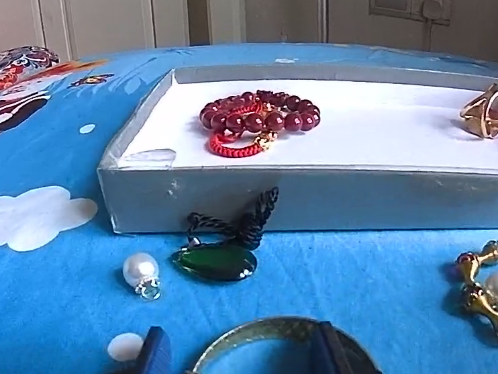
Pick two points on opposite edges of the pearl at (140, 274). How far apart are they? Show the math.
Actual span ≈ 1.7 cm
Edges: (139, 252), (142, 296)
Apparent span = √((142 - 139)² + (296 - 252)²) = 44 px
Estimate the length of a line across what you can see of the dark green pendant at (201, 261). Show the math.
Actual span ≈ 3.4 cm
Edges: (172, 261), (256, 262)
Apparent span = √((256 - 172)² + (262 - 261)²) = 84 px
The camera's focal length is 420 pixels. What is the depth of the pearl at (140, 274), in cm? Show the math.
Depth = focal length · actual span / apparent span = 420 · 1.7 / 44 = 16.2 cm
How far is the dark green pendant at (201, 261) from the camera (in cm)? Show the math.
Depth = focal length · actual span / apparent span = 420 · 3.4 / 84 = 17.0 cm
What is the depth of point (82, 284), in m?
0.161
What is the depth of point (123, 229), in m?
0.183
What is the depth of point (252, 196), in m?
0.168
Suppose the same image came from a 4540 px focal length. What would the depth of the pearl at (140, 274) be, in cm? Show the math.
Depth = focal length · actual span / apparent span = 4540 · 1.7 / 44 = 175.4 cm
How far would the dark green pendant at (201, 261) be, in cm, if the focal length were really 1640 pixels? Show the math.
Depth = focal length · actual span / apparent span = 1640 · 3.4 / 84 = 66.4 cm
